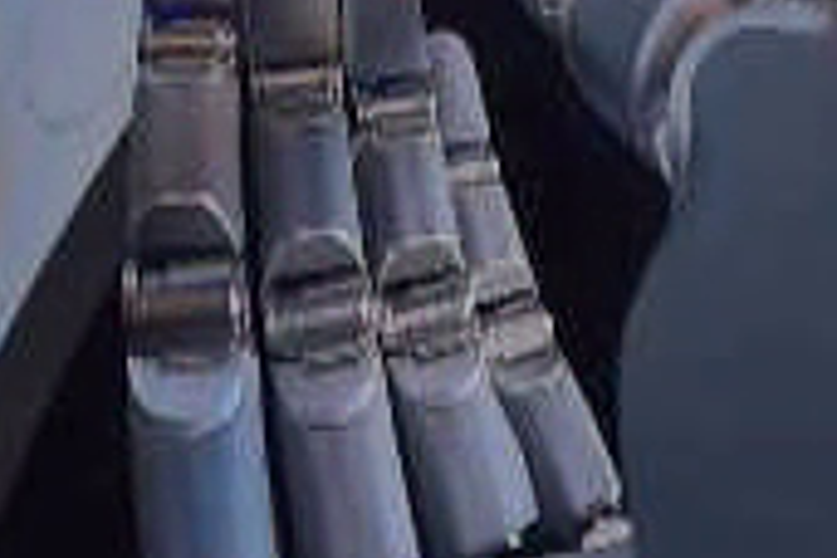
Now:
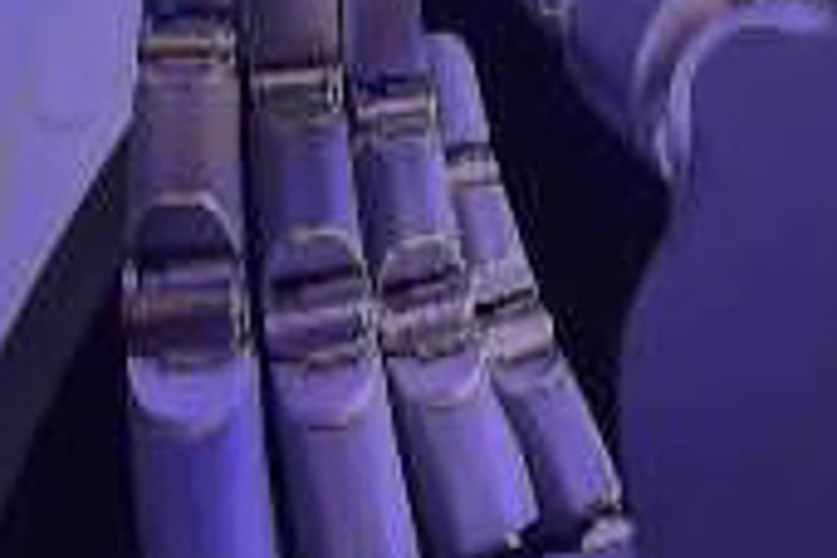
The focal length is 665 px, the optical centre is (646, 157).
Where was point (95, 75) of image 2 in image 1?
[94, 76]
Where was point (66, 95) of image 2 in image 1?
[63, 95]
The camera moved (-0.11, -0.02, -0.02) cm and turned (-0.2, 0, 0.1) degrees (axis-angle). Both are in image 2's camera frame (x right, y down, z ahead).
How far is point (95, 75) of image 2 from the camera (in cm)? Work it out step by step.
Same point in image 1: (94, 76)
Lens distortion: too large to triangulate
Estimated depth ≈ 17.2 cm
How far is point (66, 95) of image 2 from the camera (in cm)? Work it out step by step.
Same point in image 1: (63, 95)
Lens distortion: too large to triangulate
Estimated depth ≈ 15.9 cm
